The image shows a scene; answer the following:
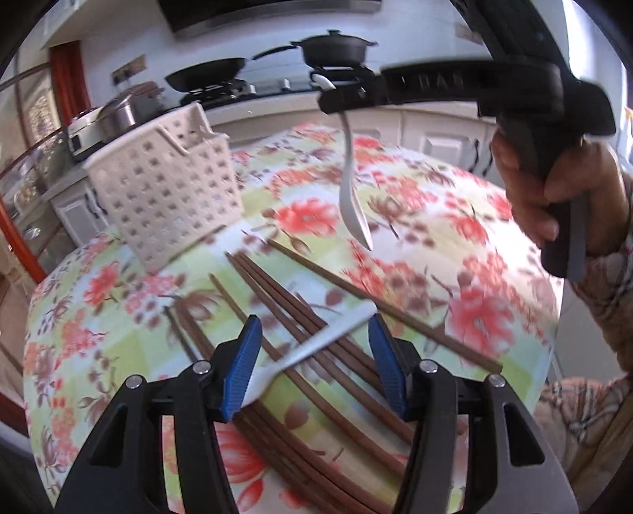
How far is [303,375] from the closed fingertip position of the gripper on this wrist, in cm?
5.4

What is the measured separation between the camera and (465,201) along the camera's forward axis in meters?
0.295

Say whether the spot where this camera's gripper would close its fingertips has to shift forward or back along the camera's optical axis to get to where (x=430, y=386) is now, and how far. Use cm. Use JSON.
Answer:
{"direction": "back", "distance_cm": 6.6}

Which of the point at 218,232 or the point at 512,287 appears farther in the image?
the point at 218,232

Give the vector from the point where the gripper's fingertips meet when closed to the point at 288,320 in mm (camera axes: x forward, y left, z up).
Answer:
(58, 21, -13)

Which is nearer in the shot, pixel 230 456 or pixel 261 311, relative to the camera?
pixel 230 456

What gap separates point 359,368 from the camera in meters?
0.157

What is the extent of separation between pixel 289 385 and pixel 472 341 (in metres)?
0.148

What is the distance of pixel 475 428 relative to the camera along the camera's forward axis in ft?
0.179

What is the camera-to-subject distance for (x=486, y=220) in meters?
0.264

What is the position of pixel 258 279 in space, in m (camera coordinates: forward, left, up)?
(0.221, 0.052, -0.017)

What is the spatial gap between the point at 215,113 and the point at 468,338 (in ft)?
2.207

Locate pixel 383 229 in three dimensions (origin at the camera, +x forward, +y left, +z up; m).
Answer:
(0.261, -0.074, 0.033)

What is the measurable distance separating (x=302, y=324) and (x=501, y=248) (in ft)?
0.796

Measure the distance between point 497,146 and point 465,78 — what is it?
0.220ft

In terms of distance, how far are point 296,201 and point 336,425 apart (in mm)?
261

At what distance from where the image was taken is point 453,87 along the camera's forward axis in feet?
0.223

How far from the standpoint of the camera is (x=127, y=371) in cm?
15.5

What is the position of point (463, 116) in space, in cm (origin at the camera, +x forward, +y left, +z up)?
(52.0, -42.9, 41.5)

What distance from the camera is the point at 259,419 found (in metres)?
0.135

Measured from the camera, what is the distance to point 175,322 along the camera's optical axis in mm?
193

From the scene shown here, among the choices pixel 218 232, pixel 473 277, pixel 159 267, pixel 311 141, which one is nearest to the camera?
pixel 473 277

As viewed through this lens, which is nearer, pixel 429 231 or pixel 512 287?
pixel 512 287

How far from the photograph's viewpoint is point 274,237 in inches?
10.35

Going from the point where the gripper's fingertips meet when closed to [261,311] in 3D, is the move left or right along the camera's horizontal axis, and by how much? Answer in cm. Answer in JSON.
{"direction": "left", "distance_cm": 4.5}

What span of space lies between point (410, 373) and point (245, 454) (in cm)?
12.5

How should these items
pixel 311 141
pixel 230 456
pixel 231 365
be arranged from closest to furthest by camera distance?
pixel 231 365
pixel 230 456
pixel 311 141
